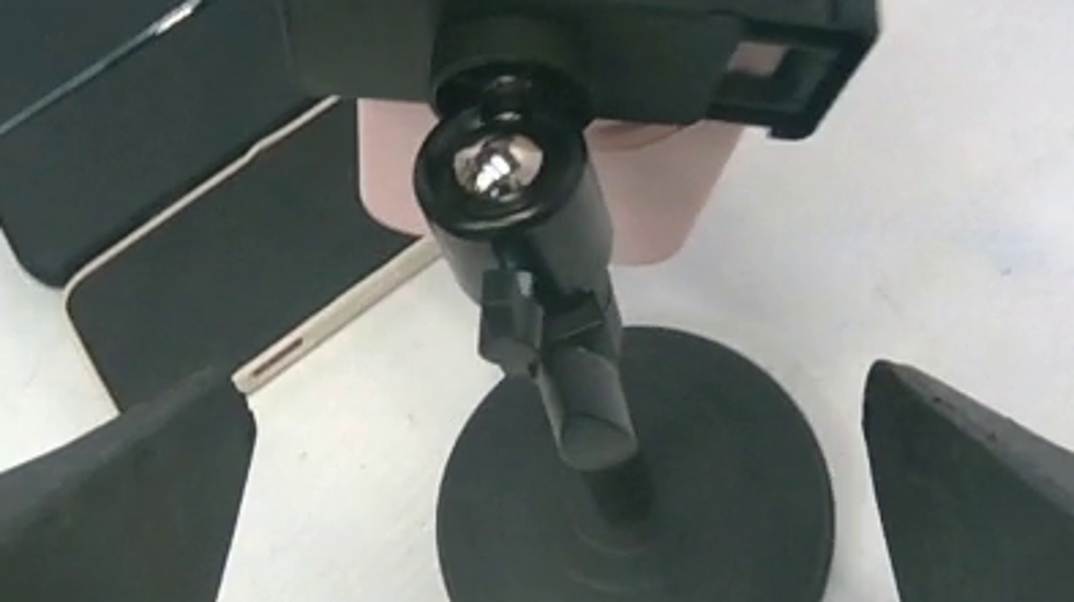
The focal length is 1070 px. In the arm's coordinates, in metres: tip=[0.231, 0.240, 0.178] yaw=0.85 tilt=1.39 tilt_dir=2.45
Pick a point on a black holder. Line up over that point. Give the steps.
Black holder: pixel (633, 508)
Spot straight below the gripper: (578, 435)
Gap right in the picture ≈ -0.005 m (as if seen from straight overhead; perspective puts the point's pixel right of the landing spot)
Gap up in the picture ≈ 0.027 m (as if seen from straight overhead; perspective puts the point's pixel below the landing spot)
Picture right, in the arm's axes = (cos(yaw), sin(yaw)) = (cos(0.85), sin(0.85)) = (0.660, 0.751)
Picture up, in the arm's axes = (-sin(yaw), cos(yaw)) = (-0.751, 0.660)
Move = gap right · picture right + gap up · picture up = -0.005 · (0.660, 0.751) + 0.027 · (-0.751, 0.660) = (-0.024, 0.014) m
Goal = tip + move = (0.231, 0.240) + (-0.024, 0.014) = (0.207, 0.254) m
Distance to move = √((-0.024)² + 0.014²) = 0.028 m
Lined up before moving (within 0.02 m)? 0.028 ≥ 0.02, so no
